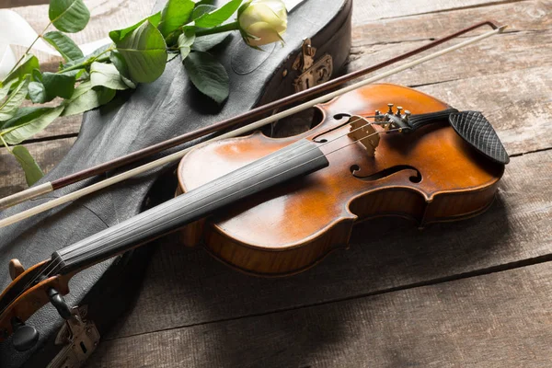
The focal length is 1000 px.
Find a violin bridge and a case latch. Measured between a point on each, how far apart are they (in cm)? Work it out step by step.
Violin bridge: pixel (363, 133), depth: about 101.9 cm
Case latch: pixel (311, 67), depth: about 114.0 cm
Difference in the image plane: about 9.5 cm
Depth difference = 114.0 - 101.9 = 12.1 cm
Straight-line distance = sqrt(difference in the image plane^2 + depth difference^2) = sqrt(9.5^2 + 12.1^2) = 15.4 cm
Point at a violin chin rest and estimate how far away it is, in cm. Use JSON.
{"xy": [479, 134], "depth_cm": 104.6}
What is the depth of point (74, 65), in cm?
103.7
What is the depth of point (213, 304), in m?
0.993
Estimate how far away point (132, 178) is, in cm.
98.5
